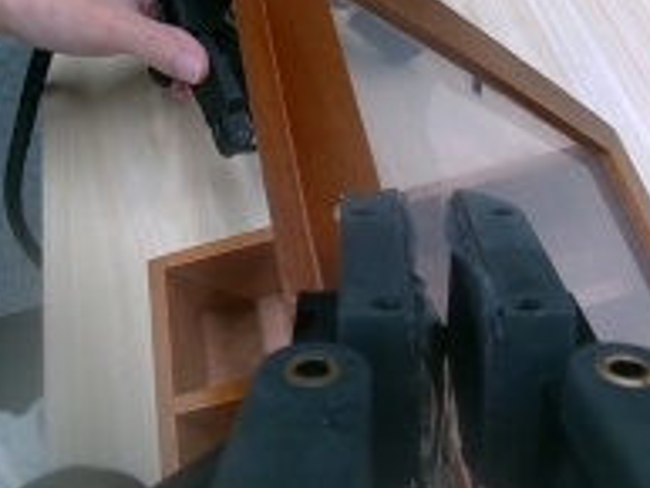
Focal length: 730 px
straight-line distance the surface at <378, 344> to the surface at <5, 65> = 61 inches
viewer distance to the surface at <35, 109> = 18 inches
depth to the surface at <486, 217> = 4 inches
the surface at <378, 344> depth estimate = 3 inches
distance from the surface at <163, 21> to the surface at <35, 109> = 6 inches
measured depth of the surface at <69, 190> = 16 inches
depth of the surface at <163, 21> = 13 inches
distance from camera to the surface at <5, 65> = 57 inches
